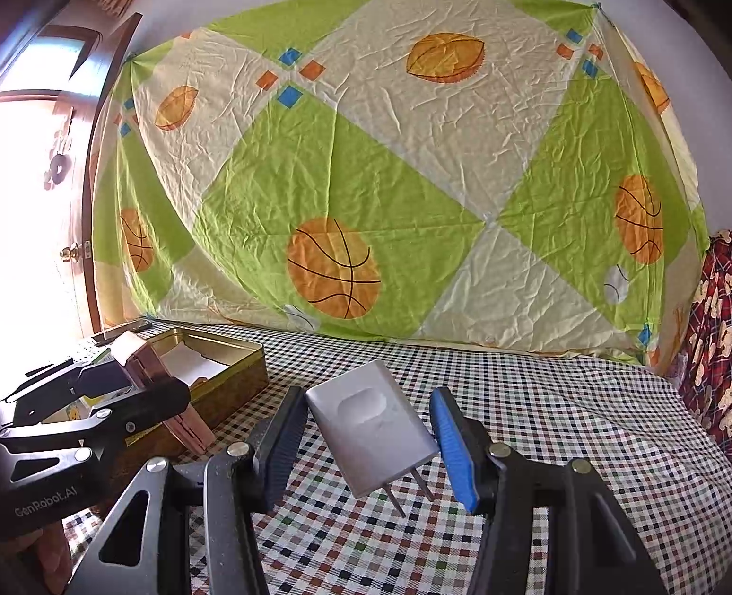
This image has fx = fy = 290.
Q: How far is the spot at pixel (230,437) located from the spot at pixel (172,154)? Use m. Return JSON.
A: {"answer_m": 0.574}
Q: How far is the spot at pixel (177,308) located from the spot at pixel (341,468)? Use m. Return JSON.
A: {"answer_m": 0.625}
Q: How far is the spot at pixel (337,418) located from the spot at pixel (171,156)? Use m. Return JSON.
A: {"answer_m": 0.649}
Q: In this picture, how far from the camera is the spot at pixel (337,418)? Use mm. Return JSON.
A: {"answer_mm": 102}
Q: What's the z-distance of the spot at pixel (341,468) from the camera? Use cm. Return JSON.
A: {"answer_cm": 9.0}
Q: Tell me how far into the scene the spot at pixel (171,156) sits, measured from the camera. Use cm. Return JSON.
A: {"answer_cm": 46.6}
